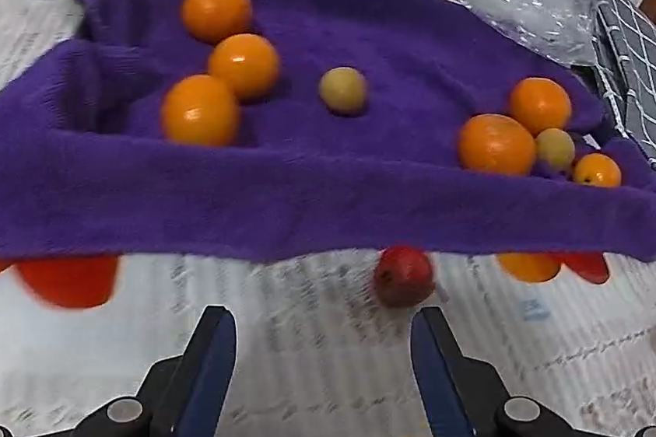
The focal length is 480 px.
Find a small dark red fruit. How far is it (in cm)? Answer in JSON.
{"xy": [403, 280], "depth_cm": 16.7}
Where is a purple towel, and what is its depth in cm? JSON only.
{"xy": [66, 160], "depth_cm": 13.8}
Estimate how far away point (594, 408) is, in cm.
16.6
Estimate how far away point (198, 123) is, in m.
0.18
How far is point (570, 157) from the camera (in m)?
0.26
